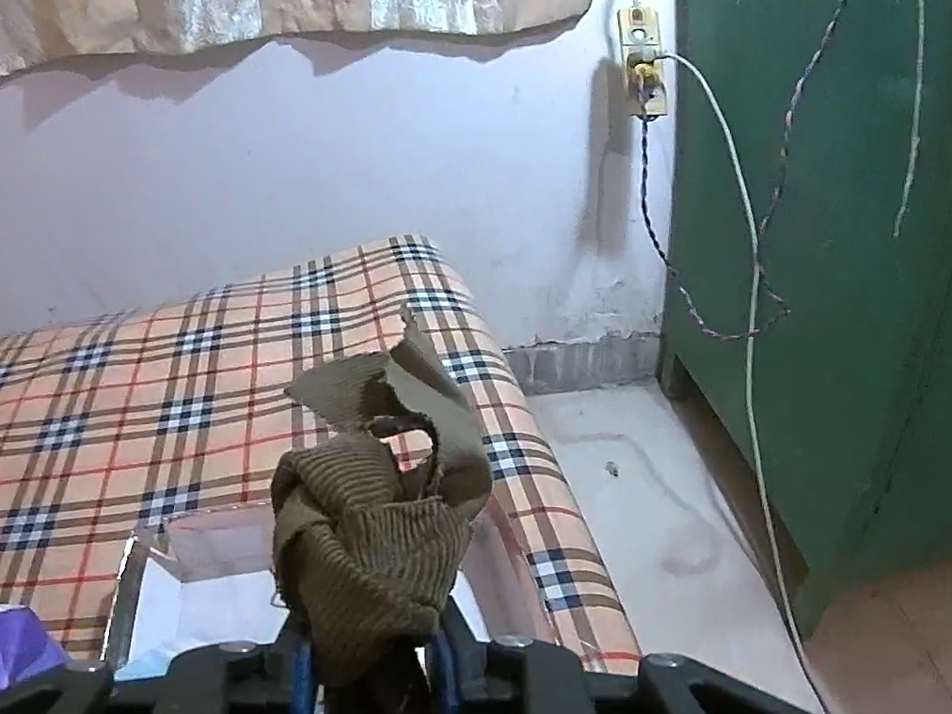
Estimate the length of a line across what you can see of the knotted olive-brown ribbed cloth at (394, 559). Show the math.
Real span: about 3.4 cm
Edge pixels: (274, 559), (461, 559)
Span in pixels = 461 - 274 = 187 px
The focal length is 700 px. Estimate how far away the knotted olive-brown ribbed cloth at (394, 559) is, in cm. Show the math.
Distance = focal length * real span / span in pixels = 700 * 3.4 / 187 = 12.7 cm
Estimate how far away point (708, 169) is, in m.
0.842
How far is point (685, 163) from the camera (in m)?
0.919
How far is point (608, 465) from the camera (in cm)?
104.8
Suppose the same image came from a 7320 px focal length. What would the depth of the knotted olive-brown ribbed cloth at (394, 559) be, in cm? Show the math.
Distance = focal length * real span / span in pixels = 7320 * 3.4 / 187 = 133.1 cm
